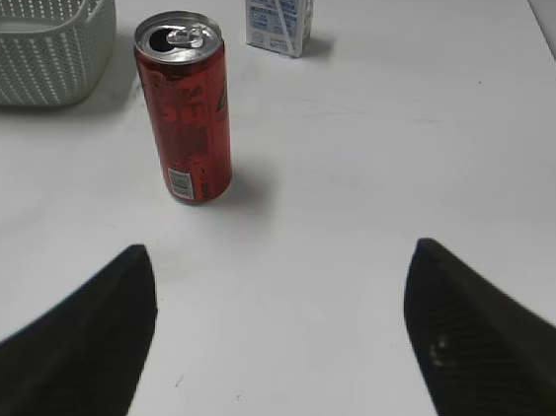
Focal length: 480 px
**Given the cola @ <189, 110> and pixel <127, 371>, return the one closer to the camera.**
pixel <127, 371>

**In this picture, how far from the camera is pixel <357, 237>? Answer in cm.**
37.3 cm

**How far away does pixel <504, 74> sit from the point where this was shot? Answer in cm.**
49.2 cm

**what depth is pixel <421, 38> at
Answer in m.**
0.524 m

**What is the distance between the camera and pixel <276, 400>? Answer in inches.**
11.9 in

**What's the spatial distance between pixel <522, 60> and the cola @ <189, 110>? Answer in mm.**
387 mm

